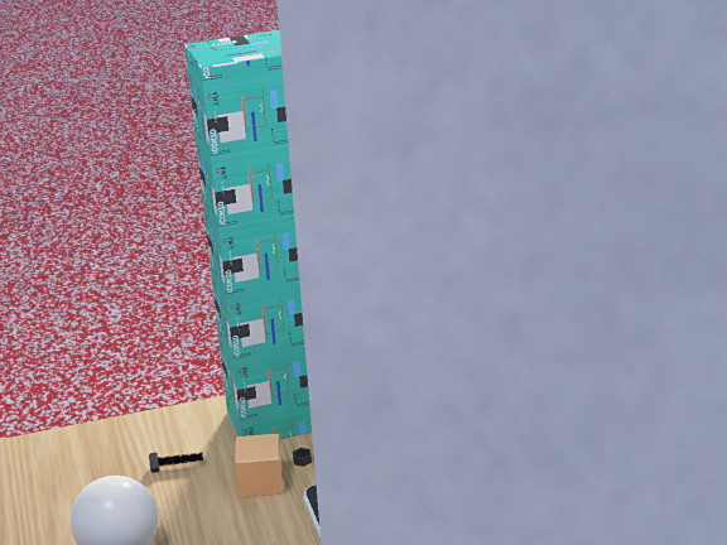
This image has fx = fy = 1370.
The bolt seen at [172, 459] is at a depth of 98.6 centimetres.
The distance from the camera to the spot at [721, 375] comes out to 35.8 centimetres.
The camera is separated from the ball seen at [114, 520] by 86.8 centimetres.
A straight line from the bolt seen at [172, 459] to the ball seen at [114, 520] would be 12.1 centimetres long.
